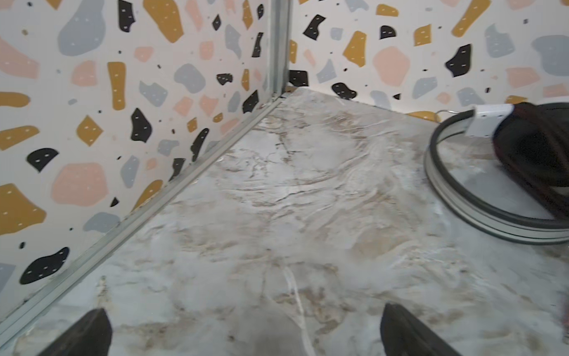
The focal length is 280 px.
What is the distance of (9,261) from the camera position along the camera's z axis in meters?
0.239

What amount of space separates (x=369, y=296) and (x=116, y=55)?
1.092 ft

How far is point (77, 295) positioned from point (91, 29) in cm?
23.4

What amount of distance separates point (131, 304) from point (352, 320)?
185 millimetres

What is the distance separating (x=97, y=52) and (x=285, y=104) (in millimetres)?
302

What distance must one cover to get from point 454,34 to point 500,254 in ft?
0.970

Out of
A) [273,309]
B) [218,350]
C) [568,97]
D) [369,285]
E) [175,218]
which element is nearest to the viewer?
[218,350]

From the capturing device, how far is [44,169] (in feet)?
0.801

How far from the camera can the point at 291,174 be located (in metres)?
0.359

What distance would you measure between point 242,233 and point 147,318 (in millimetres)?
111

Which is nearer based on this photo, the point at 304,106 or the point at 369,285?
the point at 369,285

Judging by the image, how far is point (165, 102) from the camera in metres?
0.353

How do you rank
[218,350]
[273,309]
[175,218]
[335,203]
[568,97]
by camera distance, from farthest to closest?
[568,97] → [335,203] → [175,218] → [273,309] → [218,350]

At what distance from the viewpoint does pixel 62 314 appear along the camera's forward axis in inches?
8.48

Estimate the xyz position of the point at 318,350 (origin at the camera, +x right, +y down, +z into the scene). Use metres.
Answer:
(0.024, 0.120, 0.219)

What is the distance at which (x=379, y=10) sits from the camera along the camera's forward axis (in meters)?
0.452

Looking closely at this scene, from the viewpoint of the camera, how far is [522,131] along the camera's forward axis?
0.337 m

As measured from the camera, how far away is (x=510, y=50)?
417 mm

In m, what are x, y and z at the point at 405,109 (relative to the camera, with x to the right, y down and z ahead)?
(0.206, -0.112, 0.517)

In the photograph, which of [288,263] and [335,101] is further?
[335,101]

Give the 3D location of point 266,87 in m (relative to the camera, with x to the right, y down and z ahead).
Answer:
(-0.040, -0.175, 0.571)

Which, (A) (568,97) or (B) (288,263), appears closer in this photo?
(B) (288,263)

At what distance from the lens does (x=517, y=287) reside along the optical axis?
0.897 feet
